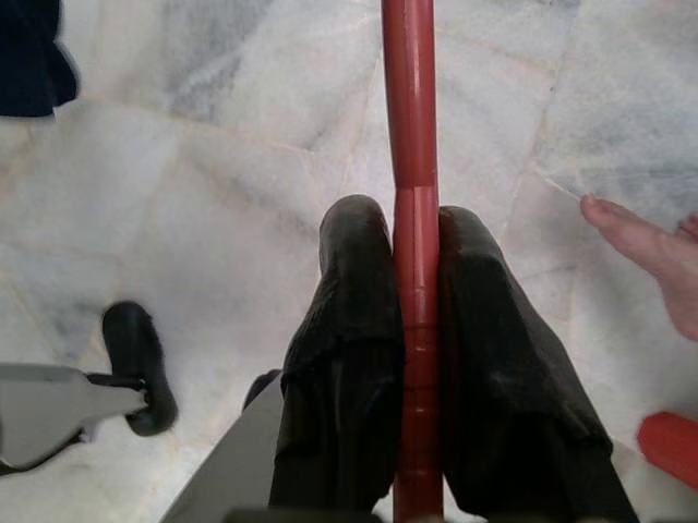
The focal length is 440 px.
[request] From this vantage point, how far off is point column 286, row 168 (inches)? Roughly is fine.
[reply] 25 inches
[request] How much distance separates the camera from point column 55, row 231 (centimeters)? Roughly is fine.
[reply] 61 centimeters
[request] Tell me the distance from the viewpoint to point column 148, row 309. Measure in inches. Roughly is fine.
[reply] 24 inches
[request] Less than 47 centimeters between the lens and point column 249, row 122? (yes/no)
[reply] No
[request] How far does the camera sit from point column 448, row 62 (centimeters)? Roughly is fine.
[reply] 65 centimeters
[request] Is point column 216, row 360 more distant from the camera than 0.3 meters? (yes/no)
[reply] Yes
